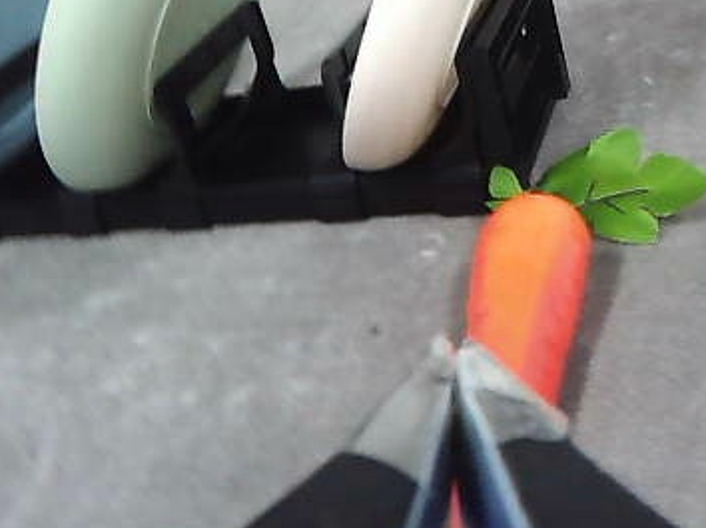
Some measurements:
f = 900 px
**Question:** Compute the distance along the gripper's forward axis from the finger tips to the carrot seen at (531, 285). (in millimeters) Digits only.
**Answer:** 153

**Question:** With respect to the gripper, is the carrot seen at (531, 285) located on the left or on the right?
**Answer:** right

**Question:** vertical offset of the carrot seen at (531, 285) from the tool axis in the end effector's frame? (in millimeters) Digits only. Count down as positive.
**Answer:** 64

